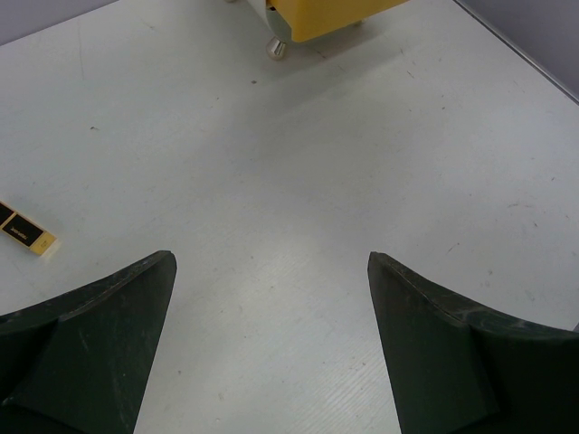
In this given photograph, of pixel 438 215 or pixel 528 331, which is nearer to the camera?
pixel 528 331

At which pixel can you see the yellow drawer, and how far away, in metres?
[326, 16], 0.367 metres

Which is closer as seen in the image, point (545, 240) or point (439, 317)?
point (439, 317)

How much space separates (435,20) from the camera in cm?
56.3

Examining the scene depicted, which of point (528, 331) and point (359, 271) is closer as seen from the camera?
point (528, 331)

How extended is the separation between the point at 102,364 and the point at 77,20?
0.536 m

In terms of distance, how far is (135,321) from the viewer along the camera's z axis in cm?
11.3

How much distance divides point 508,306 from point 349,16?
371 millimetres

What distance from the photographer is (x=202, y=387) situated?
0.332 m

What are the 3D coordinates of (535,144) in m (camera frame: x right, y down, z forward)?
(0.356, -0.108, 0.495)

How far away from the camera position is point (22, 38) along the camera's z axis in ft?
1.473

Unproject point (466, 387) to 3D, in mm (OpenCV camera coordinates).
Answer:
(37, 33, 70)

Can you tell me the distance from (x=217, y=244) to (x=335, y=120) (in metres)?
0.225

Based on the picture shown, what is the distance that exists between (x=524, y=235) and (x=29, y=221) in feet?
1.830

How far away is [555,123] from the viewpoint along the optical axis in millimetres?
515

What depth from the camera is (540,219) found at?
0.450 meters

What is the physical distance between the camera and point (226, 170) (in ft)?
1.371

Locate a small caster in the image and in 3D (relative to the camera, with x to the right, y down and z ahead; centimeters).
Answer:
[276, 47], at (-0.9, -23.7, 48.5)

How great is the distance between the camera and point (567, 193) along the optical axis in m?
0.471
